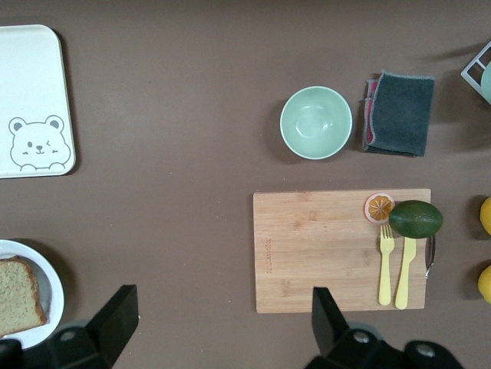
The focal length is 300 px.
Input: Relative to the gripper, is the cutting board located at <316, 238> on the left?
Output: no
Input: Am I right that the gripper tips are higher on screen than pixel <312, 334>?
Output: yes
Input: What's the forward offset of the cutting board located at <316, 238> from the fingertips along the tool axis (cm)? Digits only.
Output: 39
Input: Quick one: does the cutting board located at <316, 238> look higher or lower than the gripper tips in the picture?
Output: higher
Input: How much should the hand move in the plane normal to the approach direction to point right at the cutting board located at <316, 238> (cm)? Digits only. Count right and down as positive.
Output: (14, 9)
